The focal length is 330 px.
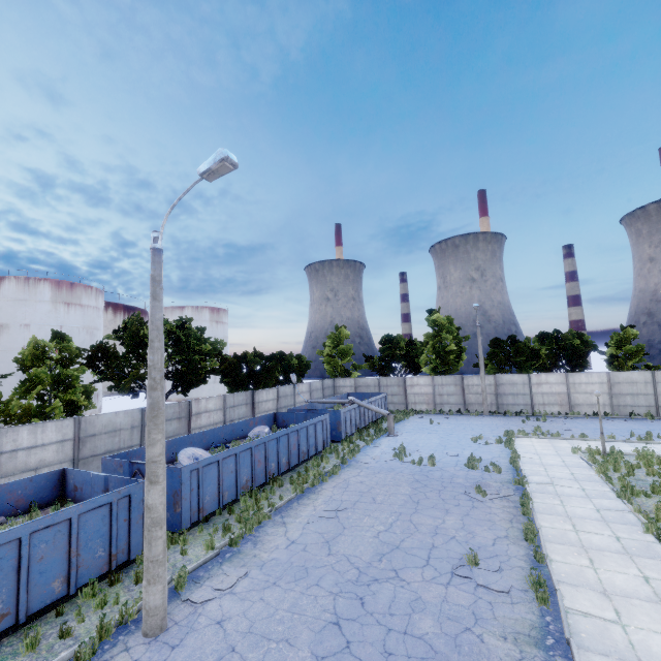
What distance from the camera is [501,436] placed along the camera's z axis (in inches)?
902

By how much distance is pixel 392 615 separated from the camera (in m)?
7.34

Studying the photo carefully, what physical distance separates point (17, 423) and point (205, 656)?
56.7 ft

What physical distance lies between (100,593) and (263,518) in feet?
16.3

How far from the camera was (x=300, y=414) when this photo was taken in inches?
891

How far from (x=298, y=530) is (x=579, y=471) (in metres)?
13.5

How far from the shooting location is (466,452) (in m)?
19.4

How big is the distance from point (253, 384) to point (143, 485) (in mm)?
18903

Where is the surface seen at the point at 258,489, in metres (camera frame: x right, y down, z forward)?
(-3.25, 7.19, 14.98)

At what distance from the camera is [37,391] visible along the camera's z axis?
57.4 feet

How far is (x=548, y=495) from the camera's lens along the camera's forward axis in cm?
1312

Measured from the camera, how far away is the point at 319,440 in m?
20.4

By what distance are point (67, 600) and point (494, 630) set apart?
10.1 m

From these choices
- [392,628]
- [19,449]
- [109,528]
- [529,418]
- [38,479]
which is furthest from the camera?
[529,418]

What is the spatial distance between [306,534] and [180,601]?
4.08 metres

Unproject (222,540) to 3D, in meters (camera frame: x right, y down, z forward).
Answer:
(-3.54, 6.89, 10.83)

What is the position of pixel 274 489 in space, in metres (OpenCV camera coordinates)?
(-2.48, 6.99, 14.57)

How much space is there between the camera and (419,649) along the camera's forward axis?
21.1 ft

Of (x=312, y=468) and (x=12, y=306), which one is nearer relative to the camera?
(x=312, y=468)

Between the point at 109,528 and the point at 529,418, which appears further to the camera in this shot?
the point at 529,418

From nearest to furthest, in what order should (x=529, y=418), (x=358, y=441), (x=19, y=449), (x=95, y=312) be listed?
(x=19, y=449) < (x=358, y=441) < (x=529, y=418) < (x=95, y=312)

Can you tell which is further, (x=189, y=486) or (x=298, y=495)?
(x=298, y=495)

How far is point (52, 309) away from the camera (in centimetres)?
3966
